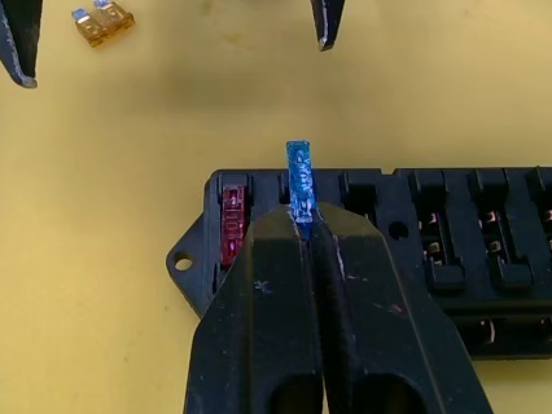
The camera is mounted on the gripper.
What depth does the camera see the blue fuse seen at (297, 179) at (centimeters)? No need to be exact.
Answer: About 11 cm.
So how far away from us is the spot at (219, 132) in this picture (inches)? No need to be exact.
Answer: Roughly 6 in from the viewpoint.
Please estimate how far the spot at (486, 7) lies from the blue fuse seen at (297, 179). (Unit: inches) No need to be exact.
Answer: Straight line: 5 in.
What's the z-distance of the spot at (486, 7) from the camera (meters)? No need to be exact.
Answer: Somewhere near 0.19 m.
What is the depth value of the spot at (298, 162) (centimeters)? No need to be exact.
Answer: I'd estimate 11 cm.
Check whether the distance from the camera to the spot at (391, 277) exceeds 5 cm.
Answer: yes
